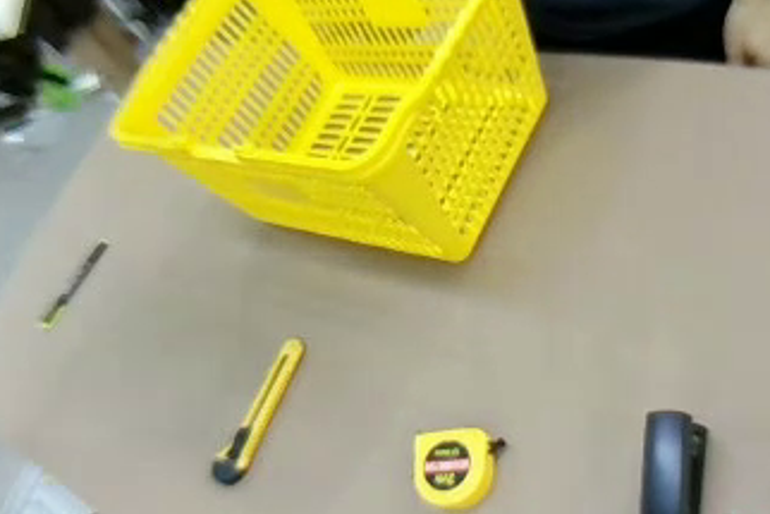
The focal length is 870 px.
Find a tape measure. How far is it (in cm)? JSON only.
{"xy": [455, 460], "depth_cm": 62.8}
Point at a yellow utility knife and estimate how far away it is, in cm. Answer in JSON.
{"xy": [233, 460], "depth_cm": 73.3}
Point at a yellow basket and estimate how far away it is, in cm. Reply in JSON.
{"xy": [350, 82], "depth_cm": 92.9}
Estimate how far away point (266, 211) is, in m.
0.824
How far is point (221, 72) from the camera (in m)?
0.837
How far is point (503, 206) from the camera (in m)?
0.758
